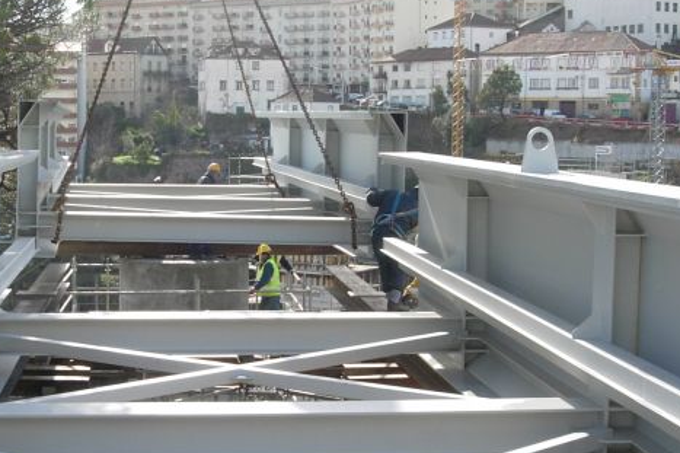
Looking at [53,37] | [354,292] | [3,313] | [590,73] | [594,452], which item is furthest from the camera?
[590,73]

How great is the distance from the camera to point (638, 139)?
217 feet

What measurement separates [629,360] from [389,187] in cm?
639

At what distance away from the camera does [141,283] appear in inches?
581

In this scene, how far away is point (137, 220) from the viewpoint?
11273 mm

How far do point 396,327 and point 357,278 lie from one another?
385 centimetres

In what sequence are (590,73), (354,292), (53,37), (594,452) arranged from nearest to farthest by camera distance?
(594,452) → (354,292) → (53,37) → (590,73)

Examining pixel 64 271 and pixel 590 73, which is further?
pixel 590 73

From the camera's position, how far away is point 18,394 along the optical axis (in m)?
6.96

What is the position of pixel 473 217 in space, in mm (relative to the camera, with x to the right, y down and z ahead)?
(855, -57, 7133)

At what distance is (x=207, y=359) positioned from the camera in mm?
7431

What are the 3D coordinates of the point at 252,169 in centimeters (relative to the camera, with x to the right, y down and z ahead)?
(-507, -330, 6356)

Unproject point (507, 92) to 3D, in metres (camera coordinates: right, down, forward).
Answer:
(10.88, -8.75, 72.56)

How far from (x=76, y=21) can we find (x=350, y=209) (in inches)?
149

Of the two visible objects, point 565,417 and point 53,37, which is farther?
point 53,37

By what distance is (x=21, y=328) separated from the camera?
6.91 metres

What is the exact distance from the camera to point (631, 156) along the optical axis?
62.9 metres

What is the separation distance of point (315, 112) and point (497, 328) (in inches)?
299

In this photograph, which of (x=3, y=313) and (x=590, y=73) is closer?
(x=3, y=313)

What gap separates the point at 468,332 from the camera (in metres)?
7.09

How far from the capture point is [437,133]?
75.0 metres

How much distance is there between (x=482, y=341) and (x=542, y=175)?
1827 millimetres

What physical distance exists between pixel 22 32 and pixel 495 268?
6242 millimetres
